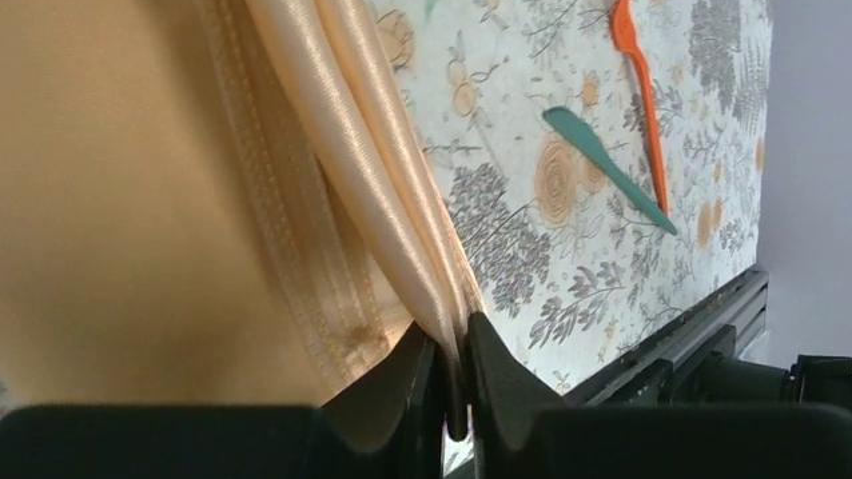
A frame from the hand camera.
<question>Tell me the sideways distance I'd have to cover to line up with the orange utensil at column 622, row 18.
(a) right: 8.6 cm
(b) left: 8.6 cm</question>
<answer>(a)</answer>
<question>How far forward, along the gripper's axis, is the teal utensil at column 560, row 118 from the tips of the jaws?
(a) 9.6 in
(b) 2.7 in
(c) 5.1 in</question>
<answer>(c)</answer>
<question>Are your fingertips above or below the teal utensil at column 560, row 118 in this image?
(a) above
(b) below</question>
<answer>(b)</answer>
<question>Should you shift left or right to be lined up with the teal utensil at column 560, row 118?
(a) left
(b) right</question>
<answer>(b)</answer>
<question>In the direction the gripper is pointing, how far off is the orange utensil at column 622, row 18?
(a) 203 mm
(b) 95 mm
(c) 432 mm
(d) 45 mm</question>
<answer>(a)</answer>
